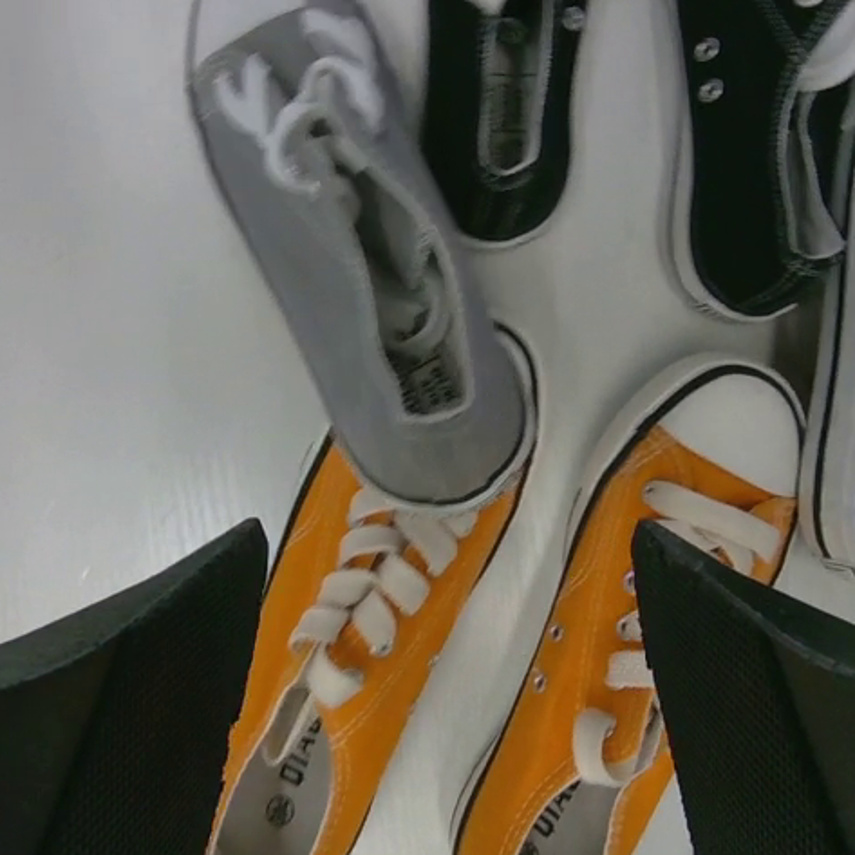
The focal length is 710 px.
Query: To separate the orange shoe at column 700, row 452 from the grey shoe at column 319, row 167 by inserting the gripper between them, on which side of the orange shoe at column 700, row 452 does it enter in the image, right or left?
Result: left
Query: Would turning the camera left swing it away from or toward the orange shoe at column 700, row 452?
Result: away from
